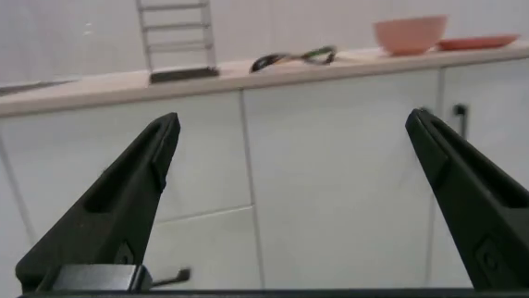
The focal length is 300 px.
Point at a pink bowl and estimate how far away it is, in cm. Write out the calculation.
Location: (409, 35)
Edges: (377, 39), (443, 33)
Apparent span = √((443 − 377)² + (39 − 33)²) = 66 px
Real span ≈ 13.5 cm
Distance from the camera = focal length × real span / apparent span = 300 × 13.5 / 66 = 61.4 cm
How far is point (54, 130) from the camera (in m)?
0.47
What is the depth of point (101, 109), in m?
0.48
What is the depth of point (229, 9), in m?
1.02
